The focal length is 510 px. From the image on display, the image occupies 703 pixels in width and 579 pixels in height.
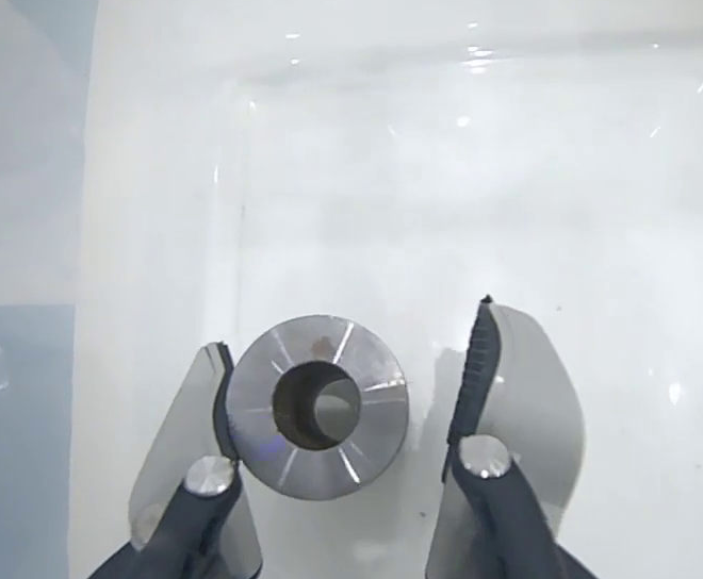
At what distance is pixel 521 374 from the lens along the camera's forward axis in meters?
0.097

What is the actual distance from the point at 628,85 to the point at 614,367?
92mm

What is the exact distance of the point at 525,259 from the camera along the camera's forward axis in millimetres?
157

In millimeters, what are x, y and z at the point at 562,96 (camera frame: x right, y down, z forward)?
(67, -62, 167)

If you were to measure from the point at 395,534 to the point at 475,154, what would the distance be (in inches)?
4.77

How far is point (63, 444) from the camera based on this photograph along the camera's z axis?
0.507 ft

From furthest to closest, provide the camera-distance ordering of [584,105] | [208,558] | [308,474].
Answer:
[584,105] → [308,474] → [208,558]

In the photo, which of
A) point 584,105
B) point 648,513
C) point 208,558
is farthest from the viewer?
point 584,105

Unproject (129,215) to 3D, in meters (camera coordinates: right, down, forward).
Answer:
(-0.075, -0.024, 0.176)

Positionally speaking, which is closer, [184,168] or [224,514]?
[224,514]

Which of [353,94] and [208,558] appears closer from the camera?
[208,558]

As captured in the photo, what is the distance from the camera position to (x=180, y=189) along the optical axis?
177 mm

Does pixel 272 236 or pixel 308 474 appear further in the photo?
pixel 272 236

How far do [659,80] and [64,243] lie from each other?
197 millimetres

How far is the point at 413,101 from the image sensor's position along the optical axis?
6.87 inches

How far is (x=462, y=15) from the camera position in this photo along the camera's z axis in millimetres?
160

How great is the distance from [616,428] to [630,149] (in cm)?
8.7

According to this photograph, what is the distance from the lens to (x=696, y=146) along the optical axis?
158 mm

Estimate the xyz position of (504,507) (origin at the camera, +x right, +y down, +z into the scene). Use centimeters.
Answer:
(2.3, 3.4, 7.6)

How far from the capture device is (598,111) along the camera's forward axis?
165 mm

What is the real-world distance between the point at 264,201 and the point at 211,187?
0.75 inches

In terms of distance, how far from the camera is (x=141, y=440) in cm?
15.7

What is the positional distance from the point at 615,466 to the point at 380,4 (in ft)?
0.499
